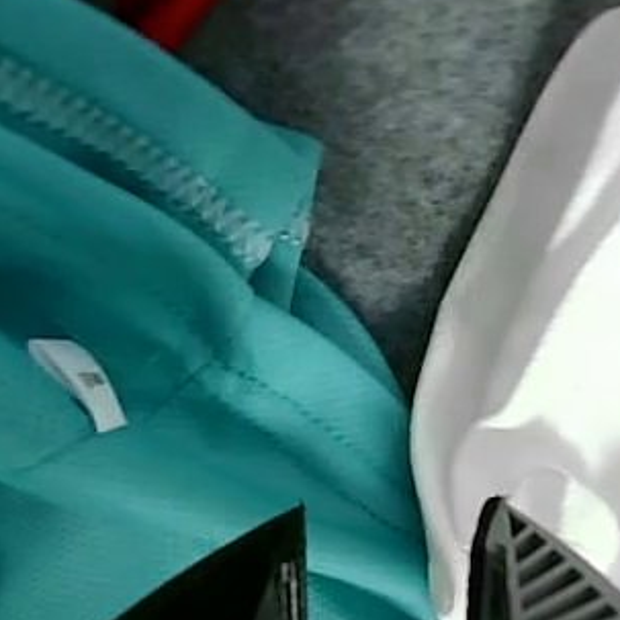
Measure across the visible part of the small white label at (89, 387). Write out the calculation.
Physical span ≈ 1.7 cm
Endpoints: (48, 340), (124, 426)
Apparent span = √((124 − 48)² + (426 − 340)²) = 115 px
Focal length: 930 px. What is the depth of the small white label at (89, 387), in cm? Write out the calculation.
Distance = focal length × physical span / apparent span = 930 × 1.7 / 115 = 13.7 cm
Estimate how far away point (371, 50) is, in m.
0.15
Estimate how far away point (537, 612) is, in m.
0.10
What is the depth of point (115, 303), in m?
0.14
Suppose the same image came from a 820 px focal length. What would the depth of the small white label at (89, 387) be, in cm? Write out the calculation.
Distance = focal length × physical span / apparent span = 820 × 1.7 / 115 = 12.1 cm
